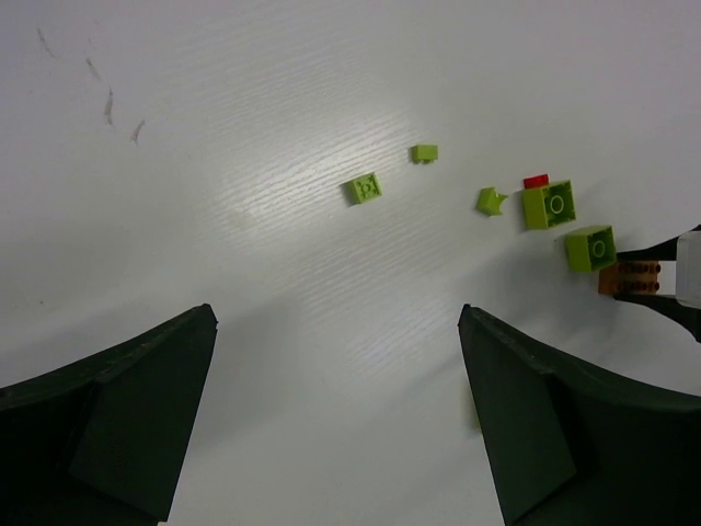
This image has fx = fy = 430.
Q1. Stitching this image onto the left end of a panorama, would the tiny red plastic lego brick at (x=537, y=181) sit nearer the stitch line than the far edge?
A1. yes

Q2. Which way should I push the tiny red plastic lego brick at (x=537, y=181) to get it closer to the small square yellow-green lego brick at (x=364, y=186): left or right, from the camera's view?
A2. left

Q3. Trimming a strip off just one side edge, which side, right or left, would you crop to cut out the small square yellow-green lego brick at (x=364, y=186) but keep the green brick at (x=589, y=246)?
A3. left

